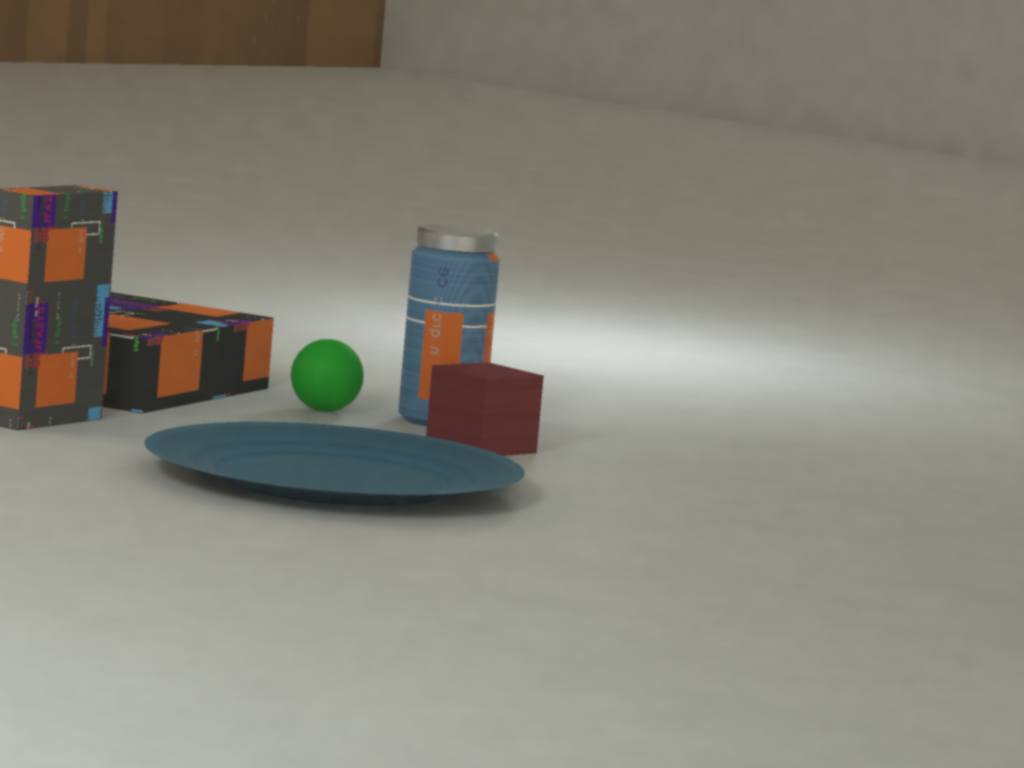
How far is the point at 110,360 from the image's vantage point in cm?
278.1

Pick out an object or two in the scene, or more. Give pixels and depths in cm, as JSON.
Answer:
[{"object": "plate", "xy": [334, 462], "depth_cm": 261.8}, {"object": "ball", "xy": [327, 375], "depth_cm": 282.7}]

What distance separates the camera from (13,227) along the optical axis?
264.1 cm

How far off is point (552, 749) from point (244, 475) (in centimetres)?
70.3

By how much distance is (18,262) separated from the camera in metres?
2.641

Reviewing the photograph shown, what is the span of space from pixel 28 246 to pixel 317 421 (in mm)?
293

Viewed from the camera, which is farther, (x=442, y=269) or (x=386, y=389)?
(x=386, y=389)

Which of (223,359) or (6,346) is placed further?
(223,359)

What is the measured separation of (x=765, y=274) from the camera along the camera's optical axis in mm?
4044

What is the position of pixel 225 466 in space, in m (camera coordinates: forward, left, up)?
(2.564, 0.199, -0.057)

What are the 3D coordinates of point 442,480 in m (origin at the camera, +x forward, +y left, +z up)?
(2.582, 0.049, -0.068)

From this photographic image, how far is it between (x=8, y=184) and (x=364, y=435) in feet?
5.511

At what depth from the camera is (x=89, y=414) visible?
2719 mm

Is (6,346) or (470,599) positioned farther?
(6,346)

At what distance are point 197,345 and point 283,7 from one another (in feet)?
12.427

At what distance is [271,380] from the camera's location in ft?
9.811

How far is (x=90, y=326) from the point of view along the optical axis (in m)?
2.704

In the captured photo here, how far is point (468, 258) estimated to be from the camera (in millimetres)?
2809
